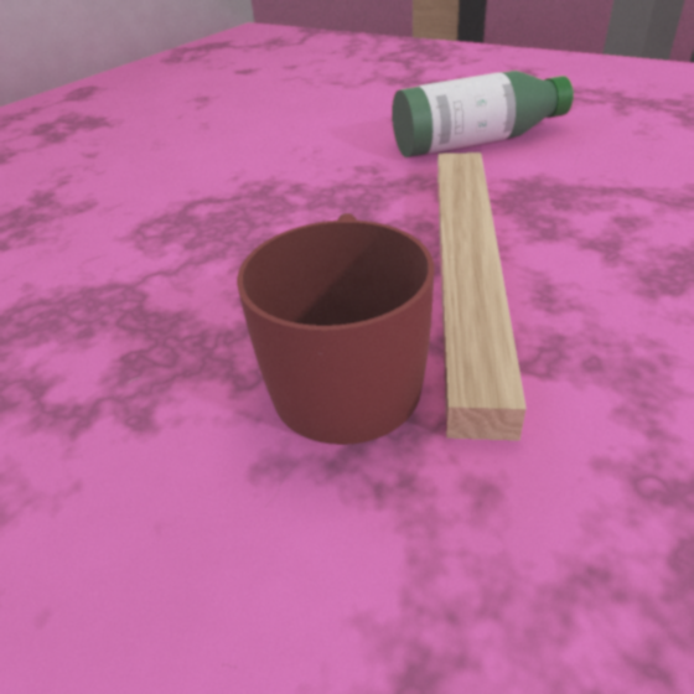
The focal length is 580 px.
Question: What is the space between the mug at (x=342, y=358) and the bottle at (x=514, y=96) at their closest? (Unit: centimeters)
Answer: roughly 17 cm

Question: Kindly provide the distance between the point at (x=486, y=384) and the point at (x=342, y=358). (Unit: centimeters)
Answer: roughly 7 cm

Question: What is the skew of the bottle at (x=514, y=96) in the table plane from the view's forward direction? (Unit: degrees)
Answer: roughly 77°

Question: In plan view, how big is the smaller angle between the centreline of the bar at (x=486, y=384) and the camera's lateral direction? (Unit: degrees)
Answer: roughly 84°

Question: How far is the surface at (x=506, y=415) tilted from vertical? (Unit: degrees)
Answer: roughly 0°

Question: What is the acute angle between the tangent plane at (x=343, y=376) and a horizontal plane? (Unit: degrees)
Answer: roughly 88°

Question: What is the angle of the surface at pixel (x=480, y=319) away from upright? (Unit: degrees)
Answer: roughly 90°

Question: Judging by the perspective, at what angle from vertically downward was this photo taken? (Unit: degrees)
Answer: roughly 49°

